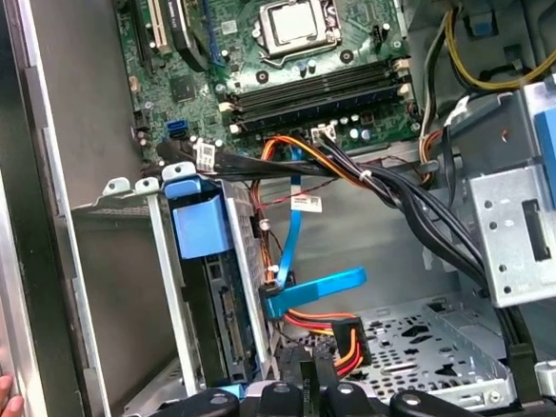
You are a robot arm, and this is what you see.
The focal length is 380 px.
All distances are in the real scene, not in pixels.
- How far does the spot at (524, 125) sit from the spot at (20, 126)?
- 241 millimeters.
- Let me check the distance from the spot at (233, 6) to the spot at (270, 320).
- 273 millimeters.
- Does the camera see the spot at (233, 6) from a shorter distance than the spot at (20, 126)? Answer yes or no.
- No.
